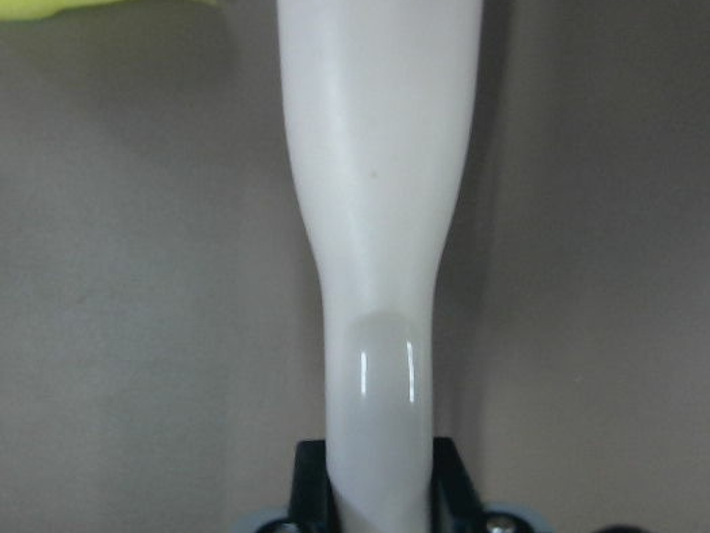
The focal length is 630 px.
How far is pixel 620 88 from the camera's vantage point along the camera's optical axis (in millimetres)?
177

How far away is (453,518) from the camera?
0.124 meters

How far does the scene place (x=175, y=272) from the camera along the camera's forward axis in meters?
0.178

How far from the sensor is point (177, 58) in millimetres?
165

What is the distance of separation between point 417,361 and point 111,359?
3.88 inches

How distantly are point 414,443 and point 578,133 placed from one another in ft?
0.334

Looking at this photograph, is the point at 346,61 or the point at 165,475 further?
the point at 165,475

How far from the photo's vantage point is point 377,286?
12.6 centimetres

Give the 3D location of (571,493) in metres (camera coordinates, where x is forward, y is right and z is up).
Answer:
(0.205, 0.069, -0.072)

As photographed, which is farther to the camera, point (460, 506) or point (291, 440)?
point (291, 440)

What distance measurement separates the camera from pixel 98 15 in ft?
0.528

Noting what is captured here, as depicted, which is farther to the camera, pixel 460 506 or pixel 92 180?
pixel 92 180

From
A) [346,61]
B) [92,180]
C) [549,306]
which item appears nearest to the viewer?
[346,61]

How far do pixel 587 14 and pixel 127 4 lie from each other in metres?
0.124

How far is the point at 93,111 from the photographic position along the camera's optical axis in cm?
16.6

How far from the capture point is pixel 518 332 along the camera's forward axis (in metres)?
0.191

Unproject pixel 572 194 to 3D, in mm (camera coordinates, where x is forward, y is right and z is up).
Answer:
(183, 62, 21)

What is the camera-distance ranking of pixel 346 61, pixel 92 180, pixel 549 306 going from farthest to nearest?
pixel 549 306, pixel 92 180, pixel 346 61

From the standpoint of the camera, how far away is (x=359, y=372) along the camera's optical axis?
5.08 inches

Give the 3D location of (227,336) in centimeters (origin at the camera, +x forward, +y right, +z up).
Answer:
(18.3, -3.7, -2.0)

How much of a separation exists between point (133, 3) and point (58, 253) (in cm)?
7.1

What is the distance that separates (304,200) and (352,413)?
4.5cm

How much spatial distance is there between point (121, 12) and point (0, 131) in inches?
1.81
